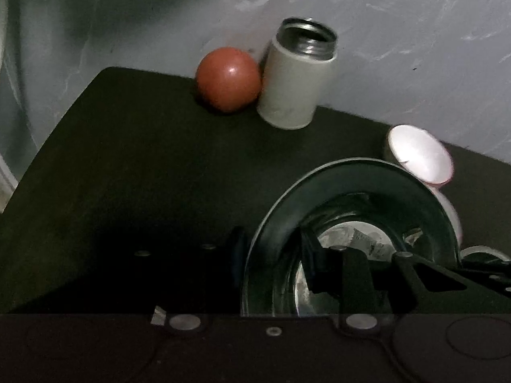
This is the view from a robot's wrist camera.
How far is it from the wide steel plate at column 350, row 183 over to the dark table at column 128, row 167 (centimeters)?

Just about 18.6 centimetres.

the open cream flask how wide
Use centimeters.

Somewhere near 6.7 centimetres.

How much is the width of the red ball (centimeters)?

roughly 6.5 centimetres

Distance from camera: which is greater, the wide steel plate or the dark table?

The dark table sits farther back.

